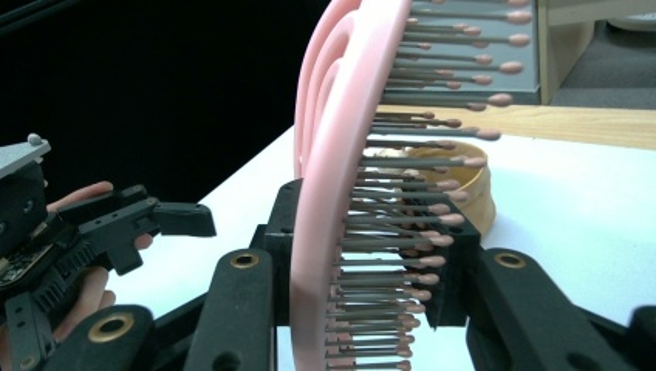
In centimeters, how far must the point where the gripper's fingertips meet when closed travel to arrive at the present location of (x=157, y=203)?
17.2

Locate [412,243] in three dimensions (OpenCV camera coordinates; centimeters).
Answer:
(1.9, 1.3, 7.7)

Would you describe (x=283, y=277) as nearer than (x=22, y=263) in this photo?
Yes

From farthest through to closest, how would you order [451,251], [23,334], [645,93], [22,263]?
[645,93]
[22,263]
[23,334]
[451,251]

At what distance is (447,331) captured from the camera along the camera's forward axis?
24.6 centimetres

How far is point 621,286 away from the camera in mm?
225

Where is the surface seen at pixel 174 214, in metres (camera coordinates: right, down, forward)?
(-0.102, 0.019, 0.225)

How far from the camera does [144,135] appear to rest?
3.857 ft

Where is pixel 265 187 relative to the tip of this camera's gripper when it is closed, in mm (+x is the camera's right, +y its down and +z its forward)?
(-101, -2, 389)

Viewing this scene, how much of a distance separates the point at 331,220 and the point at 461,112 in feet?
1.594

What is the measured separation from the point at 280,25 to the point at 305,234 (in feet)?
5.181

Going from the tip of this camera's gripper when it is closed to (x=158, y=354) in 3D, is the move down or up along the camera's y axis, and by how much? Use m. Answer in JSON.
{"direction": "down", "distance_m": 0.024}

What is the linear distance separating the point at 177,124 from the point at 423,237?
4.428ft

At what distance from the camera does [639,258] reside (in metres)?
0.234

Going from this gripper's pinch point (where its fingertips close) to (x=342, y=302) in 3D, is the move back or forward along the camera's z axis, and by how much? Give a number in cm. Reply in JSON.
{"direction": "back", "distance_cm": 3.4}

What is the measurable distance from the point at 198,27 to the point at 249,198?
40.66 inches

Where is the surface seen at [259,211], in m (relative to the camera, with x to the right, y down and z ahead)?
(-0.093, 0.035, 0.460)

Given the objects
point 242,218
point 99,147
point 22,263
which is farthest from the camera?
point 99,147

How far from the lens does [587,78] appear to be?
1.413 metres

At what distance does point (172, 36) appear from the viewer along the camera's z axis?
46.54 inches

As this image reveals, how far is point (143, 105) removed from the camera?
1.144 m

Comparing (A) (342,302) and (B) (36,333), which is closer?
(A) (342,302)

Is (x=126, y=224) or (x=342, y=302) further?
(x=126, y=224)

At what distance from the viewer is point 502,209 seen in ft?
1.019

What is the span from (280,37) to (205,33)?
344mm

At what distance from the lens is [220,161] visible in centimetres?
146.4

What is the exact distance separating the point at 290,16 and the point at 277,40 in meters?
0.121
